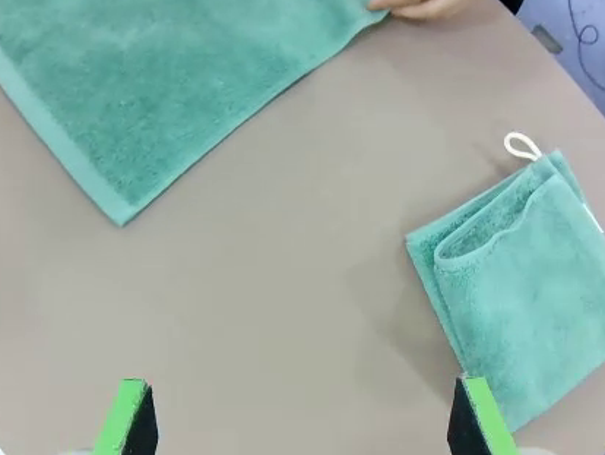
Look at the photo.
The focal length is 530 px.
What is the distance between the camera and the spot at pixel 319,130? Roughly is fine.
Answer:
Around 17 inches.
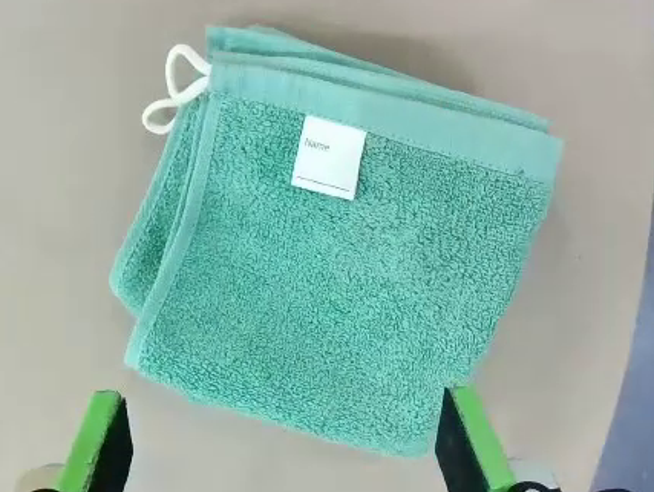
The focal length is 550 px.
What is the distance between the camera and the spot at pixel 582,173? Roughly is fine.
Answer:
Around 11 inches.
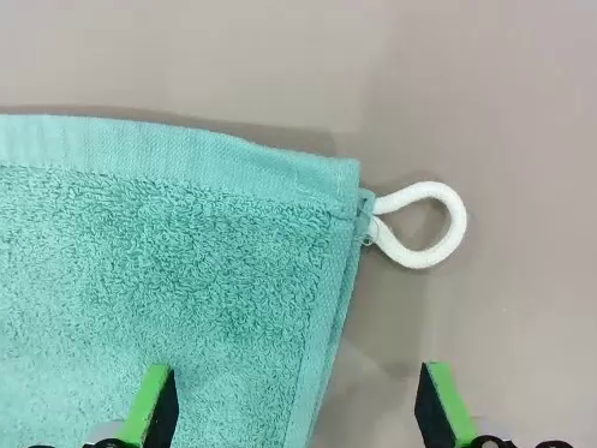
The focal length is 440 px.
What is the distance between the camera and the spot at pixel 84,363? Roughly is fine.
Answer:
Around 6 inches.
